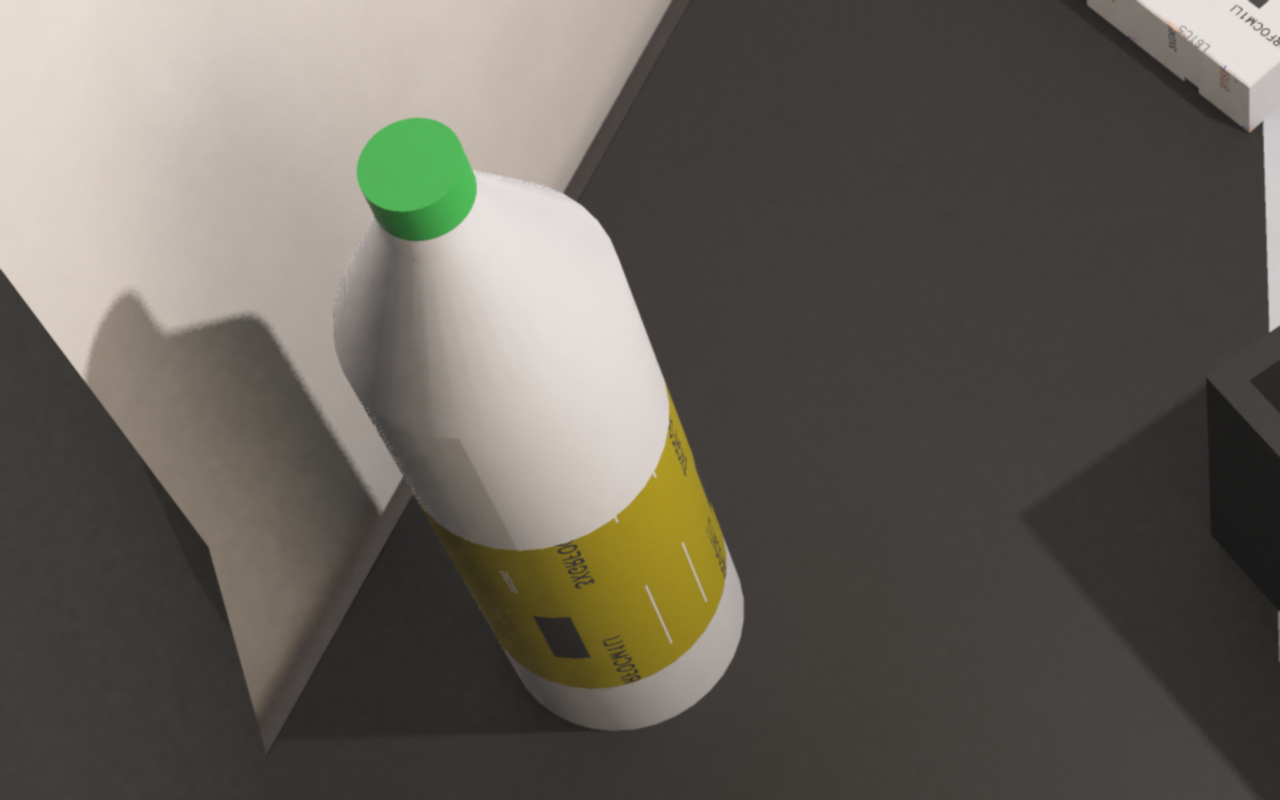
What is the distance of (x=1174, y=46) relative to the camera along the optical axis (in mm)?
1110

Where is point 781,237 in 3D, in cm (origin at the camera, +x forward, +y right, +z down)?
(112.7, 5.5, -6.3)

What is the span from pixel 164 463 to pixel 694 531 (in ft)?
0.58

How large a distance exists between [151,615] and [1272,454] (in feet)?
1.15

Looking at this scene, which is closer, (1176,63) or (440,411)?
(440,411)

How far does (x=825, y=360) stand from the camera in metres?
1.10

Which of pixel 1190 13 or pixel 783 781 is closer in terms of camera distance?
pixel 783 781

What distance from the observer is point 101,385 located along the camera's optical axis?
3.008 ft

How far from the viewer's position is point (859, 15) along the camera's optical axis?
116.8cm

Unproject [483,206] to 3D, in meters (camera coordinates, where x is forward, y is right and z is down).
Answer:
(0.810, -0.043, -0.054)

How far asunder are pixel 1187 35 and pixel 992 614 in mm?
235

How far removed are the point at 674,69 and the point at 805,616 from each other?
0.811 feet

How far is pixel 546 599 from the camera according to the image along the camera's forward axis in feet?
3.09

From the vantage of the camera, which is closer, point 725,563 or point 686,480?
point 686,480

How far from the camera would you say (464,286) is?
814mm

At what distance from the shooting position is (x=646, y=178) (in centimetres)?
115.1

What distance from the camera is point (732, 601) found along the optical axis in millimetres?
1034
